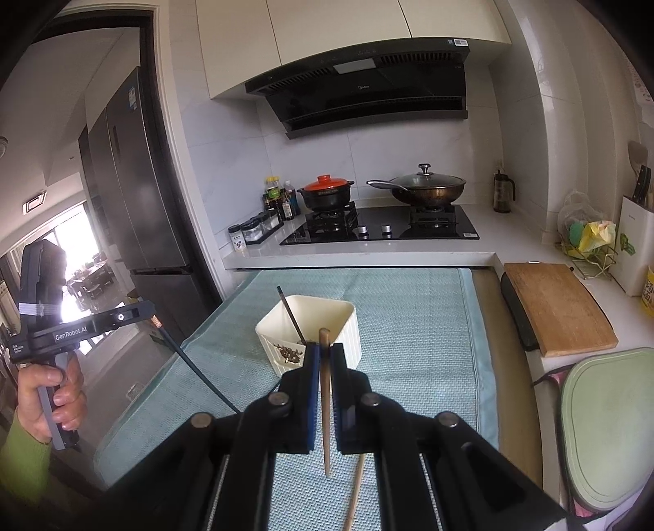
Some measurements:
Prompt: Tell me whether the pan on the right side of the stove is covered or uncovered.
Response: The pan is covered with a lid.

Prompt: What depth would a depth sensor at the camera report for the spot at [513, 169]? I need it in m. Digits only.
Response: 0.780

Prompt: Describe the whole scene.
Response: A kitchen with pale counters has a black stove holding two lidded pots beneath a dark range hood, with jars and bottles to the left and a wooden board to the right. In front, a blue-green cloth holds a cream container with a dark stick in it, and a black gripper grasps a wooden stick. At the left, a hand holds a black handheld device, with a tall dark fridge visible through a doorway.

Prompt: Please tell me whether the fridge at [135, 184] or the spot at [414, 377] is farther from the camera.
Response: fridge at [135, 184]

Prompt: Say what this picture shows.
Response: A black gripper holds a wooden stick over a cloth-covered surface in a kitchen, with a stove and cookware behind it.

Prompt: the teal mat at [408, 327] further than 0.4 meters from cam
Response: Yes

